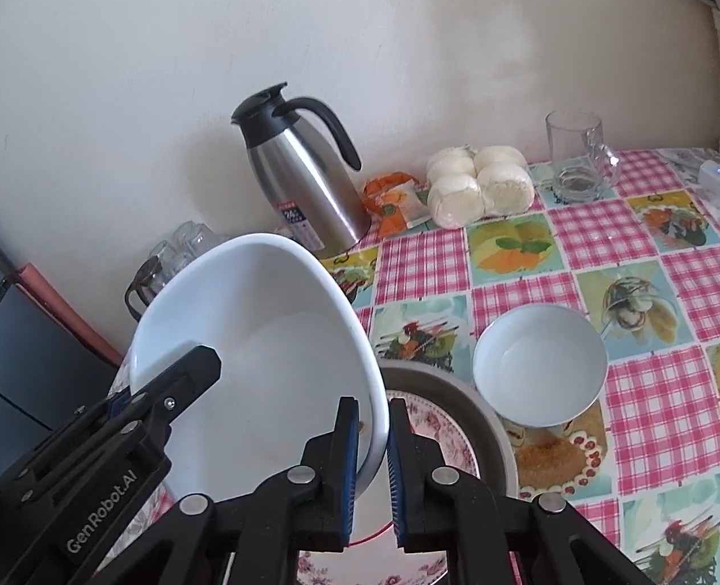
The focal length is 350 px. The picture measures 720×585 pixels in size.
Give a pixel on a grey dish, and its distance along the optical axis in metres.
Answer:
[496,426], 0.220 metres

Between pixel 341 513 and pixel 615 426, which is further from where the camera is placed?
pixel 615 426

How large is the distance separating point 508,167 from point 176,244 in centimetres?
66.6

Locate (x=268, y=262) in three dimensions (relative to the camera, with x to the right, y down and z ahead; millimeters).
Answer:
(-35, -12, 131)

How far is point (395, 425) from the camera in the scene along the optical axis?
0.098 m

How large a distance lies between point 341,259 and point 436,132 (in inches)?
10.81

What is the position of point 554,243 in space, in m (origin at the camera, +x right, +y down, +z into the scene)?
(0.237, -0.063, 0.377)

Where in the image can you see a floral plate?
(434, 432)

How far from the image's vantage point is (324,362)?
149 millimetres

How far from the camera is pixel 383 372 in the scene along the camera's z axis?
0.300 metres

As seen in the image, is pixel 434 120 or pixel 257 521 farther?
pixel 434 120

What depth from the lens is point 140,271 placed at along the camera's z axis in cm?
64.7

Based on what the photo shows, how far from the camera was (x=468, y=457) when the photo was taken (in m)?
0.217

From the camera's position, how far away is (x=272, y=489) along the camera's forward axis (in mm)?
68

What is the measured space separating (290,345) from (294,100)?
1.249 feet

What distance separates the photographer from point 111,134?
0.591 meters

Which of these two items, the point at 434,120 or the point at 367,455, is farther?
the point at 434,120

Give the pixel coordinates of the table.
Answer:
(700, 347)

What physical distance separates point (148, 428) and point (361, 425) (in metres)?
0.072

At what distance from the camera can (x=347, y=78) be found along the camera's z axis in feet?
1.621
